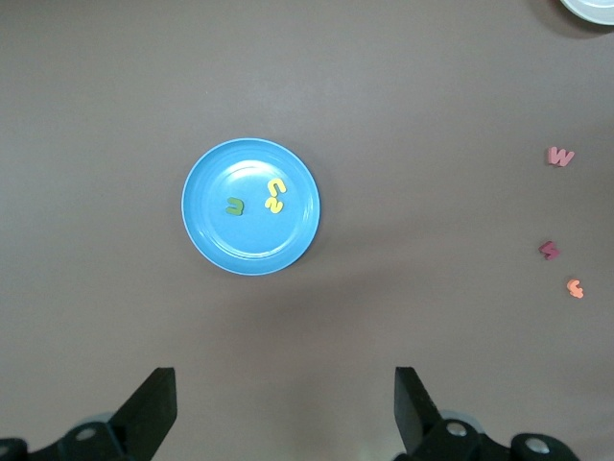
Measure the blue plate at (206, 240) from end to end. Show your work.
Real span ≈ 19.9 cm
Endpoints: (181, 206), (320, 206)
Apparent span = 320 − 181 = 139 px
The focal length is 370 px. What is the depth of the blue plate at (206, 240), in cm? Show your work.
Distance from the camera = focal length × real span ÷ apparent span = 370 × 19.9 ÷ 139 = 53.0 cm
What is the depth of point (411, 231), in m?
0.566
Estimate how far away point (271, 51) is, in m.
0.515
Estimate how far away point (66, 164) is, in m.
0.538
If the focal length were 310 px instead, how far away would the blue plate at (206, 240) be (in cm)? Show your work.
Distance from the camera = focal length × real span ÷ apparent span = 310 × 19.9 ÷ 139 = 44.4 cm
